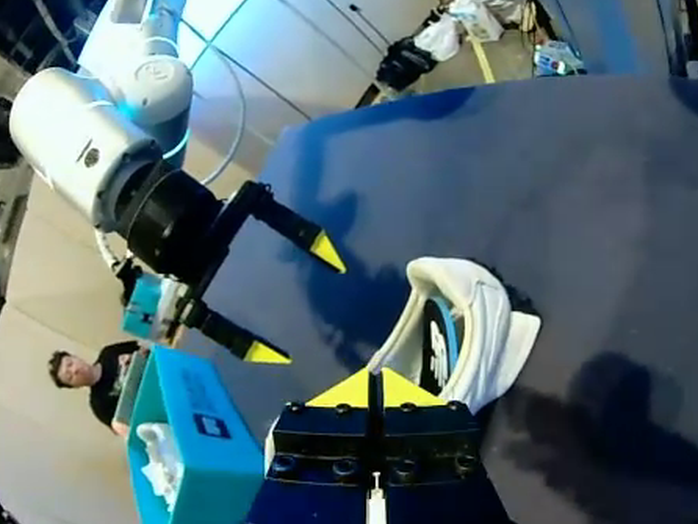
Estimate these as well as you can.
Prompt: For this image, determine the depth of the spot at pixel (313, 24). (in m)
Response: roughly 1.742 metres

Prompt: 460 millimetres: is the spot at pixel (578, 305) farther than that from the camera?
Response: no

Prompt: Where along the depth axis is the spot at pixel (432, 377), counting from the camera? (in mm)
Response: roughly 244 millimetres

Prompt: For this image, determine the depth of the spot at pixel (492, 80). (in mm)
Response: roughly 1504 millimetres

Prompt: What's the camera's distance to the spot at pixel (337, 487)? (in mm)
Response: roughly 64 millimetres

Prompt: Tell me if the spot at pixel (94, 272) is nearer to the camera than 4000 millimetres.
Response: yes

